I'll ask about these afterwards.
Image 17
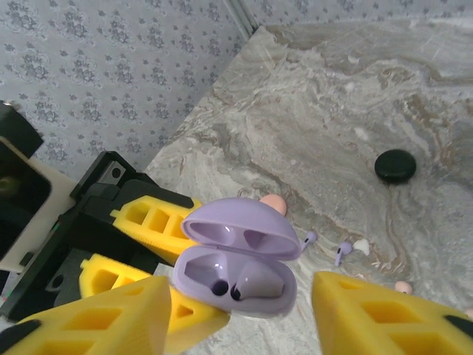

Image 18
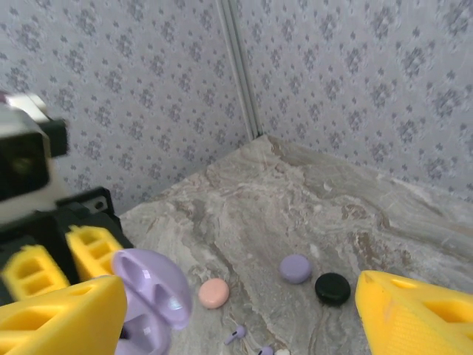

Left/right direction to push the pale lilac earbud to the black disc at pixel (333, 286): right.
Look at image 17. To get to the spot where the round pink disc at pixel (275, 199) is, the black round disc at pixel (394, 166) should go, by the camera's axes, 5.7 inches left, 1.9 inches down and 2.8 inches forward.
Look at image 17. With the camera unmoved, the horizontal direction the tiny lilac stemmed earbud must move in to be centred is left.
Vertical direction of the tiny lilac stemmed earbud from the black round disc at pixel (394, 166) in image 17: down
